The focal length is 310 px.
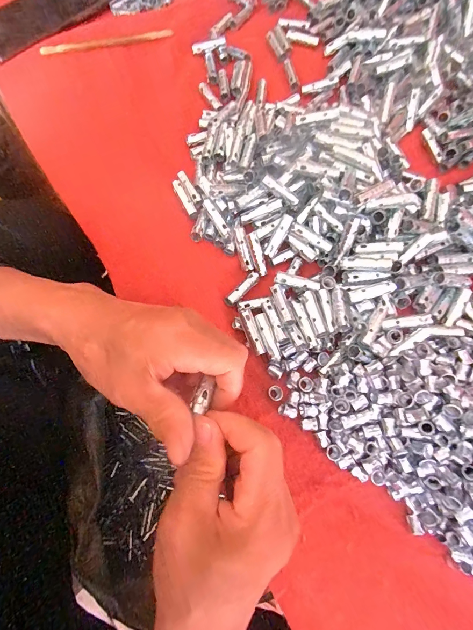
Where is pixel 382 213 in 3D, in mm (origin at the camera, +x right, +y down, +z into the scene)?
(126, -88, 281)

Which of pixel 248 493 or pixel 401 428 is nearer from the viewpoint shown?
pixel 248 493

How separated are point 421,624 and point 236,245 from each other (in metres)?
0.31

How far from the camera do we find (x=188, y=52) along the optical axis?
36.6 cm

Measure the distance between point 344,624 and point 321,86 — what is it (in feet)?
1.61

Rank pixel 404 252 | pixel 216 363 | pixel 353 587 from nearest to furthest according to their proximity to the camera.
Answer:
1. pixel 216 363
2. pixel 353 587
3. pixel 404 252

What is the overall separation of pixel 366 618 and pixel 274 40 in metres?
0.56

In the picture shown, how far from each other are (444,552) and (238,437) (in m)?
0.20

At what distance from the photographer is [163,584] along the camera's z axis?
15.8 cm

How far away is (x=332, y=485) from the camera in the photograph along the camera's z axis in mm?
246

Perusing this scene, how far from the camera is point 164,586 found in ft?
0.52

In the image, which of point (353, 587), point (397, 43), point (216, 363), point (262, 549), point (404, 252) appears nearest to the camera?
point (262, 549)

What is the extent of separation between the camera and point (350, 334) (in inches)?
10.43

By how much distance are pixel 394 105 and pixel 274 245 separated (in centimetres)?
22.2

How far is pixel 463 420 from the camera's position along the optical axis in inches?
9.19

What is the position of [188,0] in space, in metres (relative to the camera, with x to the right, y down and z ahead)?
(-0.059, -0.379, 0.375)

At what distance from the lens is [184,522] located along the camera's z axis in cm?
16.1

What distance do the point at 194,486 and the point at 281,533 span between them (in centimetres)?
4.9

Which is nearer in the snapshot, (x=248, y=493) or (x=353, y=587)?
(x=248, y=493)

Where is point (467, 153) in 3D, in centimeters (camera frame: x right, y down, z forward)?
(24.1, -16.9, 34.4)

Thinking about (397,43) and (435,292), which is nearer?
(435,292)

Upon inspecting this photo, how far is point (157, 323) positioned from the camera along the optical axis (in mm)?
180

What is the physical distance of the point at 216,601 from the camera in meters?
0.15
